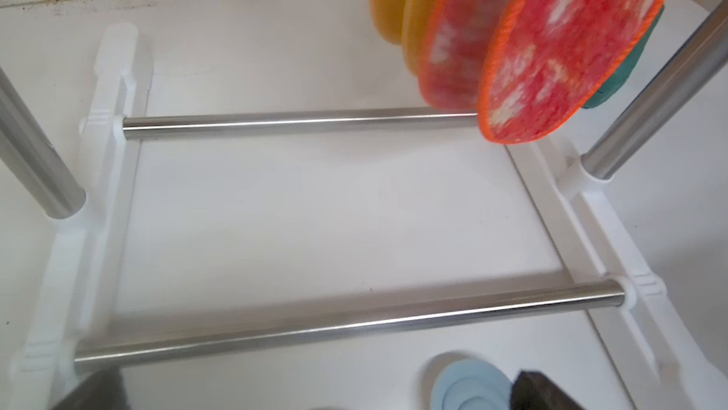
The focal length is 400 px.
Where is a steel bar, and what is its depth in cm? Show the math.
Pixel: (449, 312)
Opposite edges: (74, 358), (624, 292)
Apparent size = √((624 - 74)² + (358 - 292)²) = 554 px
Physical size ≈ 34.0 cm
Distance = focal length · physical size / apparent size = 400 · 34.0 / 554 = 24.5 cm
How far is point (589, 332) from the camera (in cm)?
28.5
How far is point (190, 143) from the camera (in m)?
0.349
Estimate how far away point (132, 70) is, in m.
0.338
